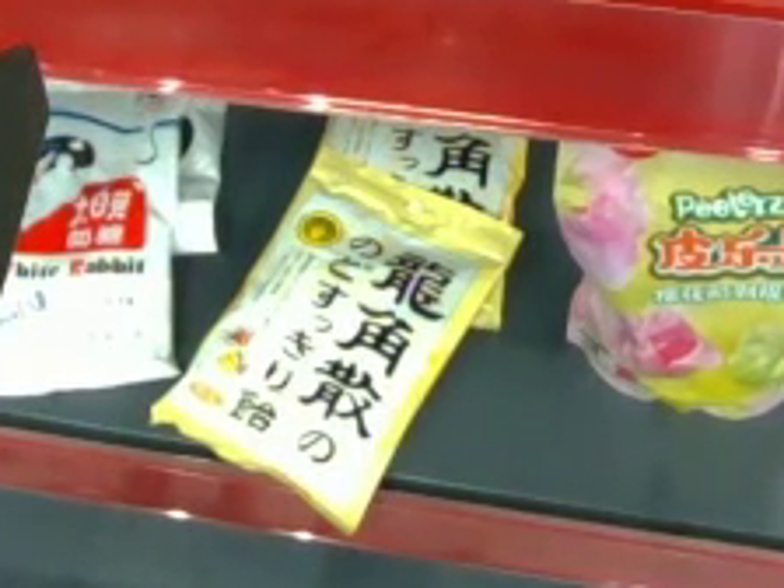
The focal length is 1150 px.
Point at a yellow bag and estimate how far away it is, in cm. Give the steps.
Position in the image: (341, 320)
Edges: (255, 466), (419, 189)
Size in pixels = sqrt((419 - 255)^2 + (466 - 189)^2) = 322 px
True size ≈ 18.7 cm
Distance = focal length * true size / size in pixels = 1150 * 18.7 / 322 = 66.8 cm
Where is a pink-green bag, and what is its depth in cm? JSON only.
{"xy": [747, 253], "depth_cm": 53.3}
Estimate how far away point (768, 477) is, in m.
0.63
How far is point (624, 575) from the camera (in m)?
0.64
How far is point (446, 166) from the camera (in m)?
0.70
